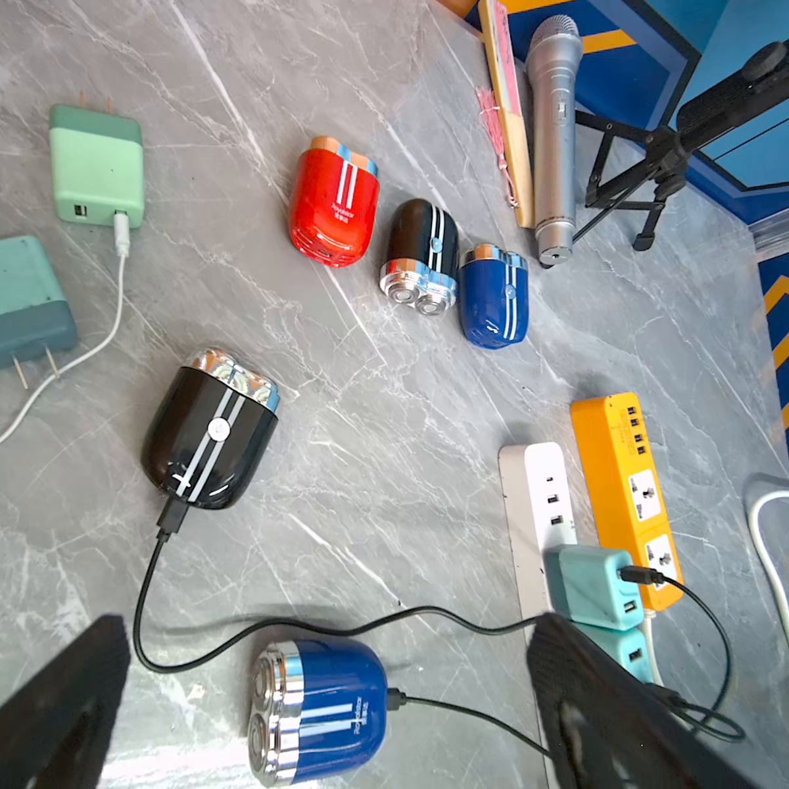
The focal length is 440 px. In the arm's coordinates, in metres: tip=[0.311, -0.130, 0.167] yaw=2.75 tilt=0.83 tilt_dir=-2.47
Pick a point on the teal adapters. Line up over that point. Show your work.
Teal adapters: at (593, 588)
Spot straight below the gripper: (193, 560)
Gap right in the image: about 0.228 m
Gap up in the image: about -0.023 m
Image right, in the arm's axes = (cos(yaw), sin(yaw)) = (cos(2.75), sin(2.75)) = (-0.924, 0.382)
Image up, in the arm's axes = (-sin(yaw), cos(yaw)) = (-0.382, -0.924)
Move = gap right * image right + gap up * image up = 0.228 * (-0.924, 0.382) + (-0.023) * (-0.382, -0.924) = (-0.202, 0.108) m
Target = tip + move = (0.311, -0.130) + (-0.202, 0.108) = (0.109, -0.022) m
Distance to move = sqrt((-0.202)^2 + 0.108^2) = 0.229 m
Already lined up (within 0.02 m)? 0.229 >= 0.02, so no
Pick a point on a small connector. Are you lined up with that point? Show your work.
Small connector: at (173, 517)
Spot straight below the gripper: (193, 560)
Gap right in the image: about -0.014 m
Gap up in the image: about 0.021 m
Image right, in the arm's axes = (cos(yaw), sin(yaw)) = (cos(2.75), sin(2.75)) = (-0.924, 0.382)
Image up, in the arm's axes = (-sin(yaw), cos(yaw)) = (-0.382, -0.924)
Move = gap right * image right + gap up * image up = -0.014 * (-0.924, 0.382) + 0.021 * (-0.382, -0.924) = (0.005, -0.025) m
Target = tip + move = (0.311, -0.130) + (0.005, -0.025) = (0.316, -0.155) m
Distance to move = sqrt(0.005^2 + (-0.025)^2) = 0.025 m
Lined up (within 0.02 m)? 0.025 >= 0.02, so no
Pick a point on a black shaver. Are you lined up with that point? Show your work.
Black shaver: at (210, 431)
Spot straight below the gripper: (193, 560)
Gap right in the image: about -0.002 m
Gap up in the image: about 0.058 m
Image right, in the arm's axes = (cos(yaw), sin(yaw)) = (cos(2.75), sin(2.75)) = (-0.924, 0.382)
Image up, in the arm's axes = (-sin(yaw), cos(yaw)) = (-0.382, -0.924)
Move = gap right * image right + gap up * image up = -0.002 * (-0.924, 0.382) + 0.058 * (-0.382, -0.924) = (-0.020, -0.054) m
Target = tip + move = (0.311, -0.130) + (-0.020, -0.054) = (0.291, -0.184) m
Distance to move = sqrt((-0.020)^2 + (-0.054)^2) = 0.058 m
Lined up (within 0.02 m)? 0.058 >= 0.02, so no
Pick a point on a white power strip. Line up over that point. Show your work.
White power strip: at (535, 505)
Spot straight below the gripper: (193, 560)
Gap right in the image: about 0.226 m
Gap up in the image: about 0.024 m
Image right, in the arm's axes = (cos(yaw), sin(yaw)) = (cos(2.75), sin(2.75)) = (-0.924, 0.382)
Image up, in the arm's axes = (-sin(yaw), cos(yaw)) = (-0.382, -0.924)
Move = gap right * image right + gap up * image up = 0.226 * (-0.924, 0.382) + 0.024 * (-0.382, -0.924) = (-0.218, 0.064) m
Target = tip + move = (0.311, -0.130) + (-0.218, 0.064) = (0.093, -0.066) m
Distance to move = sqrt((-0.218)^2 + 0.064^2) = 0.227 m
Already lined up (within 0.02 m)? 0.227 >= 0.02, so no
